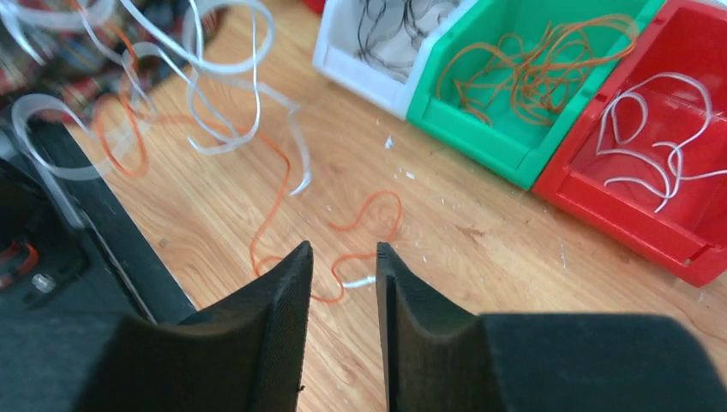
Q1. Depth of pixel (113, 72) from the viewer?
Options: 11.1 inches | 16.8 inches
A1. 16.8 inches

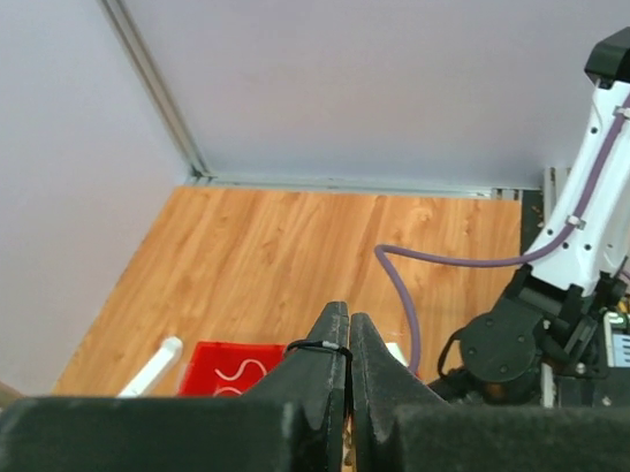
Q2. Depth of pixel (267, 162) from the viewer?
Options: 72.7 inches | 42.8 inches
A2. 42.8 inches

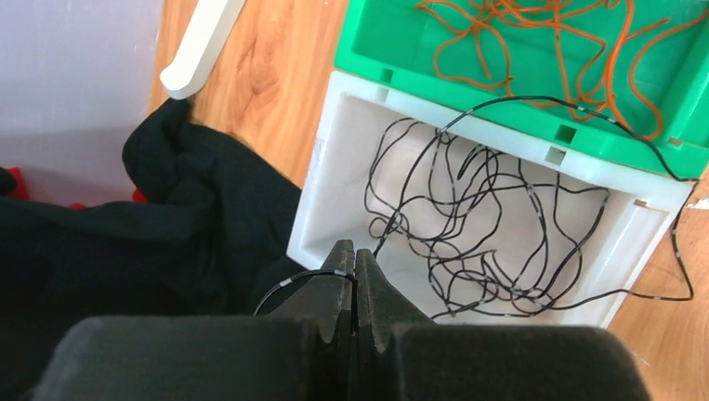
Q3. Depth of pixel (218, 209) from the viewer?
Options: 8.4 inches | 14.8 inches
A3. 14.8 inches

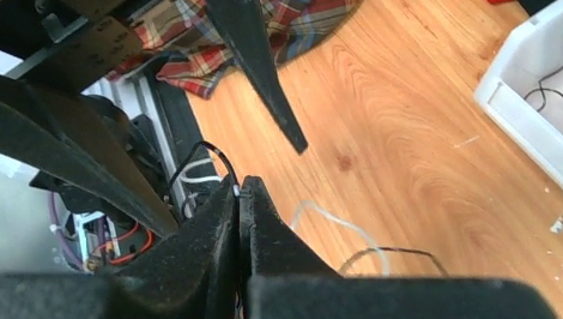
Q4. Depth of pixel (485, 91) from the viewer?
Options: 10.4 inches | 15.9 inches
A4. 15.9 inches

